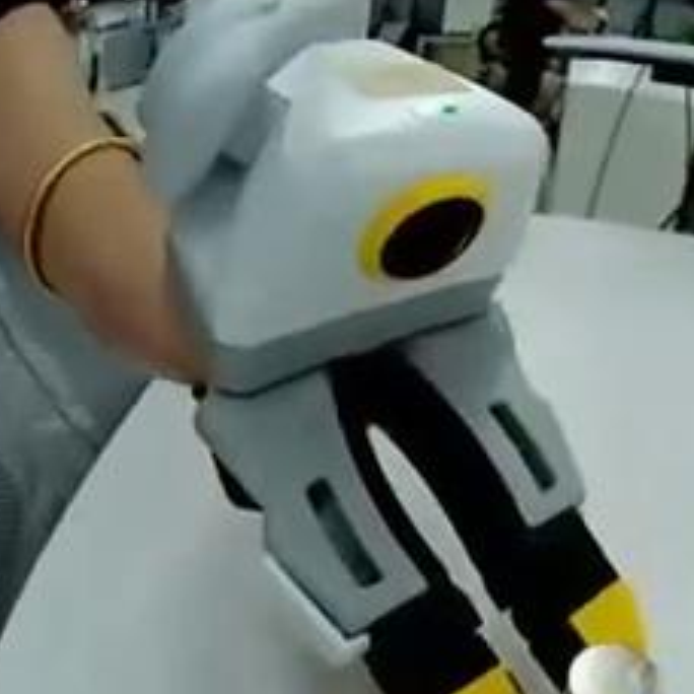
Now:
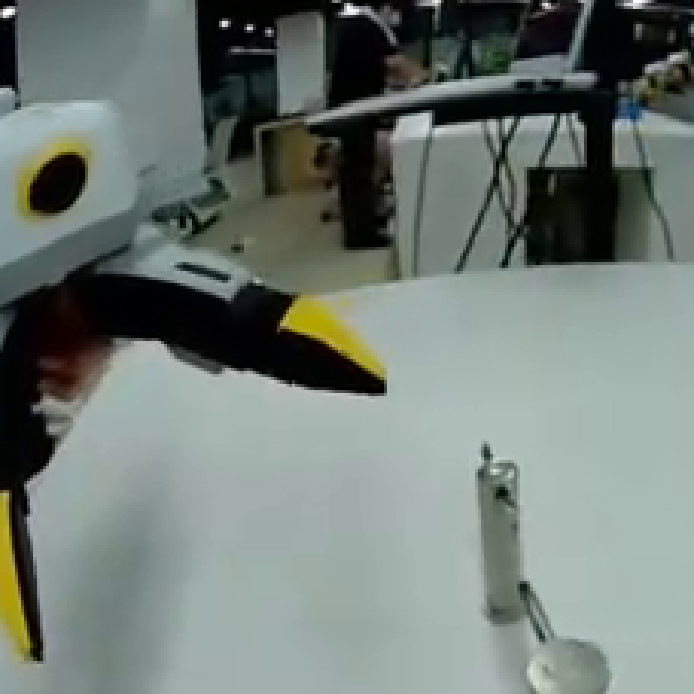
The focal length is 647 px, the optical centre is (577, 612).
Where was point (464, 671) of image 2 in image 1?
[693, 618]
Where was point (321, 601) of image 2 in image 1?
hidden
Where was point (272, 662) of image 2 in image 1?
hidden
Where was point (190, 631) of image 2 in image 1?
hidden
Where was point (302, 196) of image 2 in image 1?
hidden
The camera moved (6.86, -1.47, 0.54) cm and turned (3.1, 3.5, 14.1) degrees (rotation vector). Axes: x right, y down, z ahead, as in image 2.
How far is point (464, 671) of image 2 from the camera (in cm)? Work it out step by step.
In image 1: (693, 618)
Lens distortion: small
Without the rotation = (693, 618) rotated by (-3.1, -3.5, -14.1) degrees = (655, 629)
Parallax in x = 655 - 464 = 191 px
Pixels from centre = 655 - 577 = 78 px
Depth = (focal length * move right - pixels from centre * move ahead) / parallax = (647 * 6.86 - 78 * 0.54) / 191 = (4438.42 - 42.12) / 191 = 4396.3 / 191 = 23.0 cm
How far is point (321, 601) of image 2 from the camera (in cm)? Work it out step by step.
In image 1: hidden, so can't triangulate
Estimated depth: about 24.6 cm
